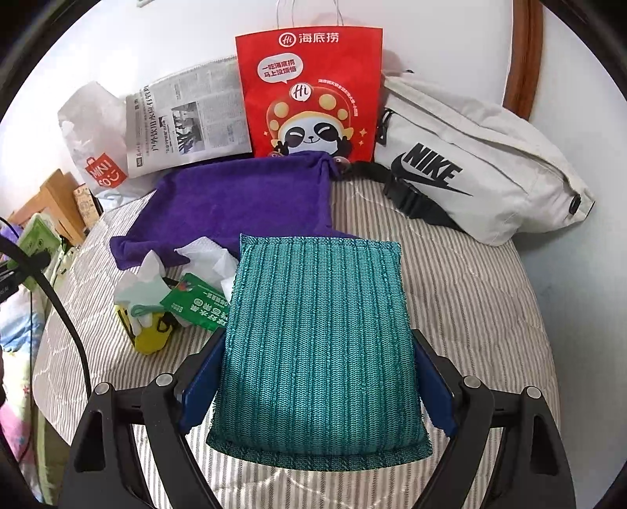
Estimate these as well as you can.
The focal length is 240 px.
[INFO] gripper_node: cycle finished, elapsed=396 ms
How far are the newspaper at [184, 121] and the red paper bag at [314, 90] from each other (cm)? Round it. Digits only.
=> 25
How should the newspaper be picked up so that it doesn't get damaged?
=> Grip it gently and lift it slowly, since thin paper tears and creases easily.
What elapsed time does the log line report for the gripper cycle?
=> The log line reports an elapsed time of 396 ms.
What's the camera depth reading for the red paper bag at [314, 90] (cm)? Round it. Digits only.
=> 31
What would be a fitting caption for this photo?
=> A gripper holds a ribbed pad above a striped surface scattered with bags, cloth and crumpled items.
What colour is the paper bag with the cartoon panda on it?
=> The paper bag with the cartoon panda is red.
